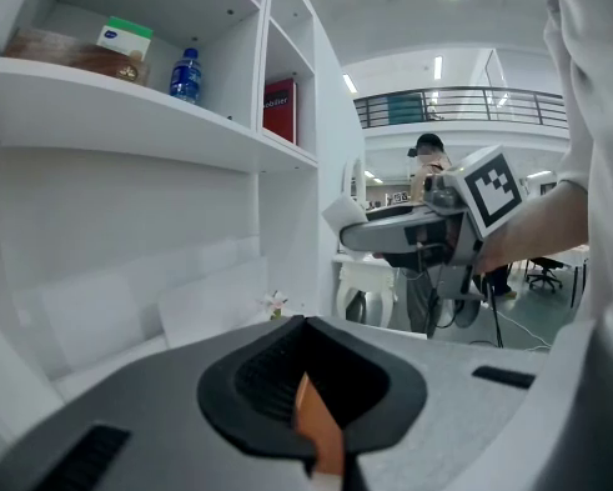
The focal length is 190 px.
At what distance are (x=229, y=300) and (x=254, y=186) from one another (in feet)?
1.32

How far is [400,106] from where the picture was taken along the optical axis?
320.4 centimetres

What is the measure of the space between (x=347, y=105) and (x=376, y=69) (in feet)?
11.52

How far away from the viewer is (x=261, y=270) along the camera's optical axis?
679 mm

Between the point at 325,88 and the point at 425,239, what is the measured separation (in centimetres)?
137.7

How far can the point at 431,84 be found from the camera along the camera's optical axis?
2.90 metres

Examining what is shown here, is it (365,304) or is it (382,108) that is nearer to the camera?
(365,304)

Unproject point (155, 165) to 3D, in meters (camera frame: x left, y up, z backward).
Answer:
(0.354, 0.180, -0.343)

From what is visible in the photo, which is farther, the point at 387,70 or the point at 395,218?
the point at 387,70

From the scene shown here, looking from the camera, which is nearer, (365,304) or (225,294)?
(225,294)

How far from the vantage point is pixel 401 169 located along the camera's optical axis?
3.88 metres

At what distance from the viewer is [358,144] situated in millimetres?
1938

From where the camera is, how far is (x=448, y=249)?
16.4 centimetres

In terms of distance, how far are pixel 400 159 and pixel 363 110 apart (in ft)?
4.62

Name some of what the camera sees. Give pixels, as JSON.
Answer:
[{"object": "box", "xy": [320, 425]}]

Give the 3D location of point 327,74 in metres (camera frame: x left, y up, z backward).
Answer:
(-0.161, 1.262, -1.065)

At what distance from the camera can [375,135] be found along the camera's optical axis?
3.45 metres

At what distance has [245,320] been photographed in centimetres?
61.6
